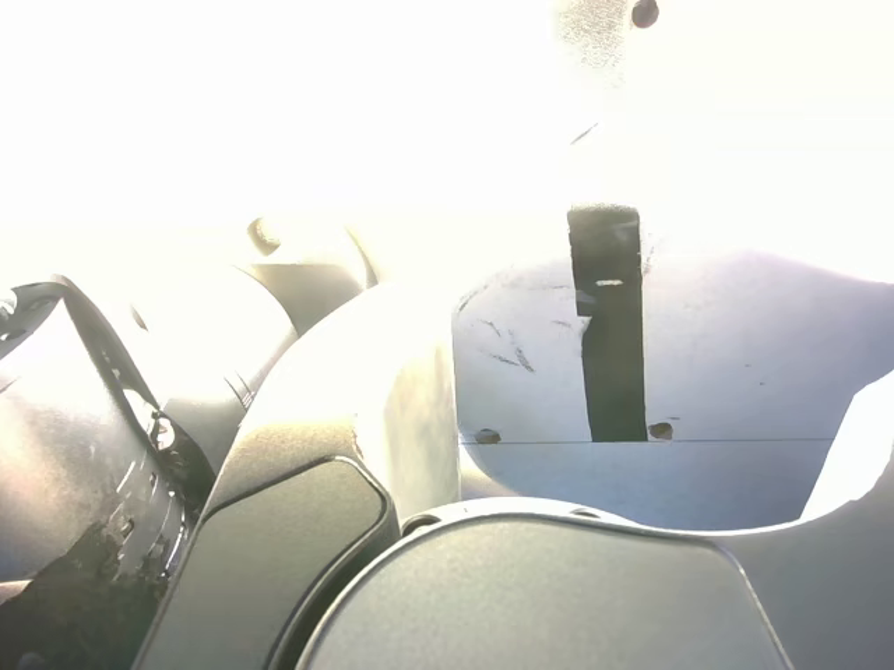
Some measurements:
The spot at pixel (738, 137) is 0 mm above the table.
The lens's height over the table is 158 mm.
